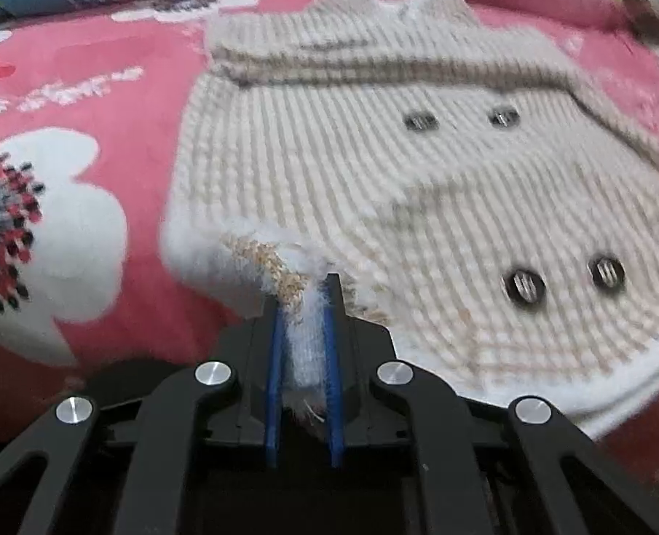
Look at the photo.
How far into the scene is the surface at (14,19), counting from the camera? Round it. The camera is 61 centimeters from the surface at (14,19).
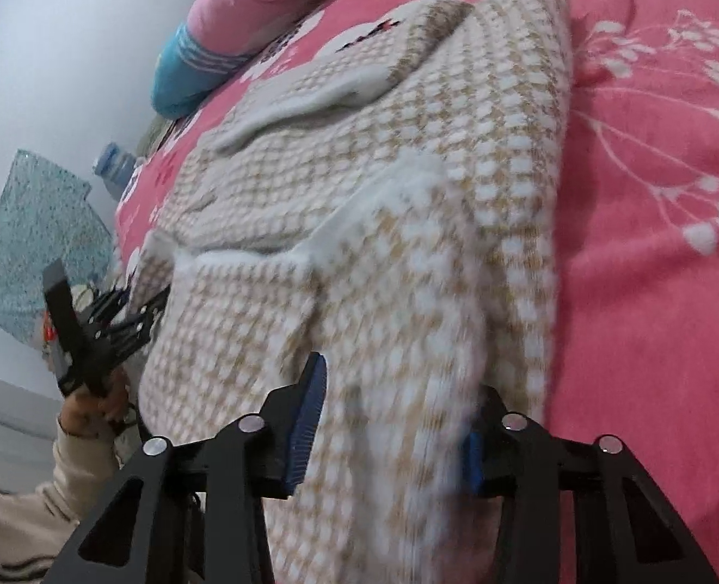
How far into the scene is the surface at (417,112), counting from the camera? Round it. The camera is 14 centimeters from the surface at (417,112).
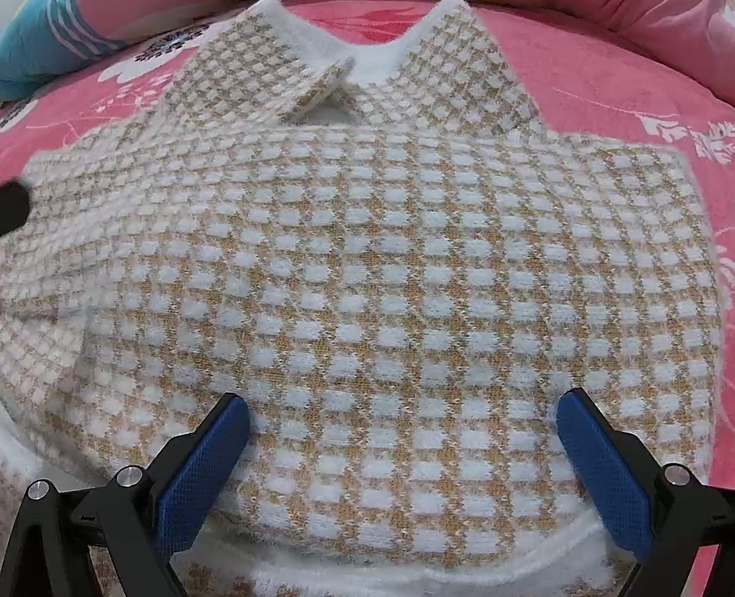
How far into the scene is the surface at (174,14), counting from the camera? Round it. The camera is 44 centimeters from the surface at (174,14).
